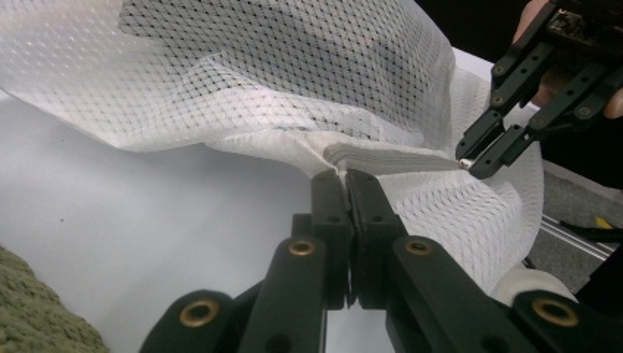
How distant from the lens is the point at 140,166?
0.241 metres

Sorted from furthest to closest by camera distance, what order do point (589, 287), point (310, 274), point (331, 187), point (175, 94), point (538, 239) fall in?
point (538, 239) > point (589, 287) > point (175, 94) > point (331, 187) > point (310, 274)

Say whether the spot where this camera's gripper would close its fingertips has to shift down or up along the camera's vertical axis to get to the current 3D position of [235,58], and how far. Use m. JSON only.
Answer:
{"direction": "up", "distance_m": 0.075}

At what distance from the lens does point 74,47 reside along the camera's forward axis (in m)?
0.183

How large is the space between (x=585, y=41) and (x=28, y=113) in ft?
1.309

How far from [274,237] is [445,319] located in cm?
17.6

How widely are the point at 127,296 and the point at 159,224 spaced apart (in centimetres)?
4.9

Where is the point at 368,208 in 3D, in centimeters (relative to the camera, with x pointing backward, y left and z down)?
(-8.7, -1.6, 0.9)

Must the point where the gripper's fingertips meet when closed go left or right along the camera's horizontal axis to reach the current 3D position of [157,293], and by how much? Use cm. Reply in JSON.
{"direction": "left", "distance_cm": 9.9}

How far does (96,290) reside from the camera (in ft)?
0.585

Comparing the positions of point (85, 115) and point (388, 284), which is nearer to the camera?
point (388, 284)

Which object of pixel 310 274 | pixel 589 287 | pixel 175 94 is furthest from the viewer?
pixel 589 287

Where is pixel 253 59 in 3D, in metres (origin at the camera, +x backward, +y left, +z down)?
(-0.185, 0.033, -0.068)

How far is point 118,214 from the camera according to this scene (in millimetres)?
212

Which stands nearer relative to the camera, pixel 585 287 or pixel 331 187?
pixel 331 187

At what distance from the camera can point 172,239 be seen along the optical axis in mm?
207

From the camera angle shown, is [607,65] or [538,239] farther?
[538,239]

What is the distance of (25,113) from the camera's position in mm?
256

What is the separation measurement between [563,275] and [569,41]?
3.882ft

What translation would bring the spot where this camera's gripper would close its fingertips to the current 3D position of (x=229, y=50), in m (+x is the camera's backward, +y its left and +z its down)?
(-0.070, 0.057, -0.079)

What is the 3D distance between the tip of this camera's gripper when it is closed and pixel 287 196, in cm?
13.5

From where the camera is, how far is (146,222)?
211 mm

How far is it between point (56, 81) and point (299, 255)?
20.6 cm

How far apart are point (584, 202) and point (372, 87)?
1577 millimetres

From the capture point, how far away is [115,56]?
18.4cm

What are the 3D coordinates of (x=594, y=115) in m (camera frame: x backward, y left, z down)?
(-0.182, -0.164, -0.035)

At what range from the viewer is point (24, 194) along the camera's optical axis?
21.0cm
